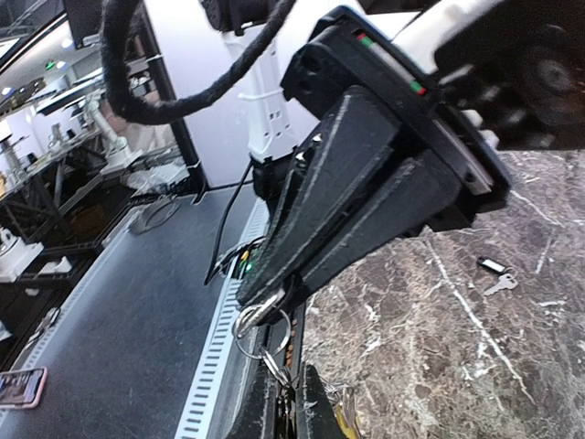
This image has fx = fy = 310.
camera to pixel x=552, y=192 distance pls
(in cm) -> From the look of it, pixel x=552, y=192 is 43 cm from the camera.
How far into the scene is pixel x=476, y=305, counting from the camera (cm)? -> The image puts pixel x=476, y=305 at a depth of 32 cm.
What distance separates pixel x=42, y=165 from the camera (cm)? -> Pixel x=42, y=165 has a depth from the camera of 257 cm.
